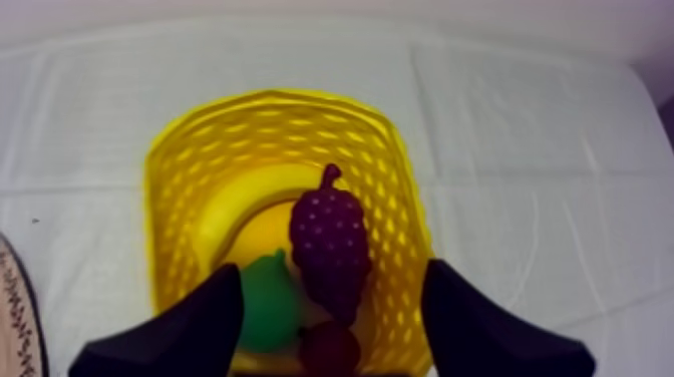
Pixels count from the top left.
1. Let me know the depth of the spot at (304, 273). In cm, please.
approximately 29.6 cm
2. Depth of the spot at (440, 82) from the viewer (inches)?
approximately 16.5 in
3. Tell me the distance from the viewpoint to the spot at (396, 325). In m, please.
approximately 0.283 m
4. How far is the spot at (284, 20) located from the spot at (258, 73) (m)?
approximately 0.084 m
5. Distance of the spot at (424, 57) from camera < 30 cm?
nope
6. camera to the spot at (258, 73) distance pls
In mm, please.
approximately 384 mm
